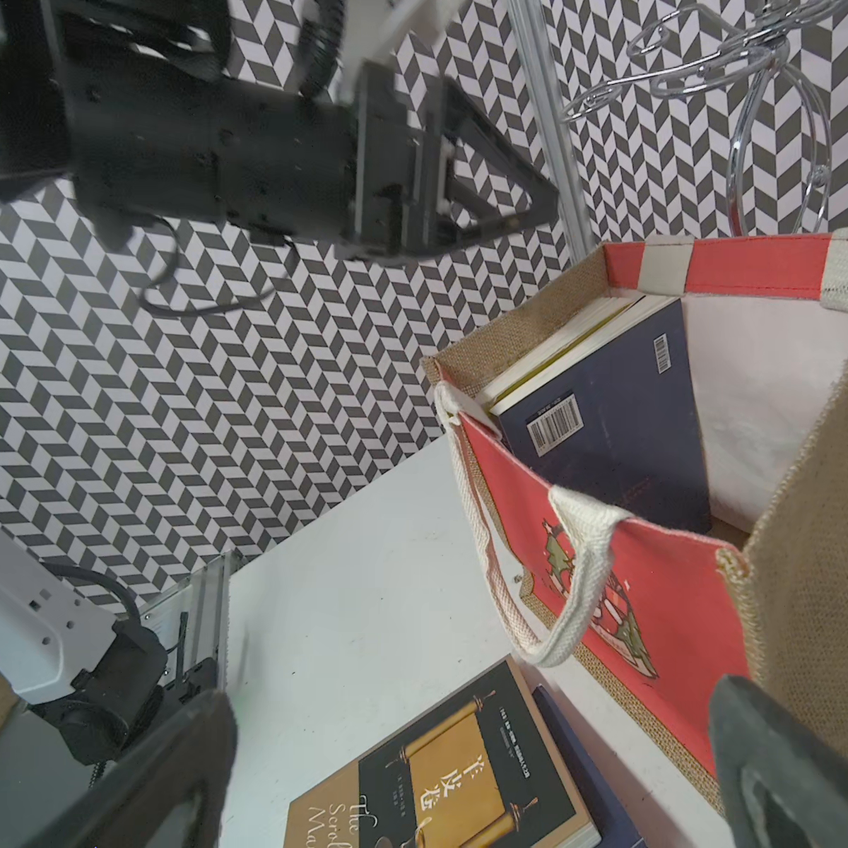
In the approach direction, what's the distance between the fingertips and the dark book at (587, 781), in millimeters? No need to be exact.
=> about 120 millimetres
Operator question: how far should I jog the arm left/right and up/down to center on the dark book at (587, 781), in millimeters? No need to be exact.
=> right 96 millimetres, down 234 millimetres
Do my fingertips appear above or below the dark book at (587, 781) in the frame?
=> above
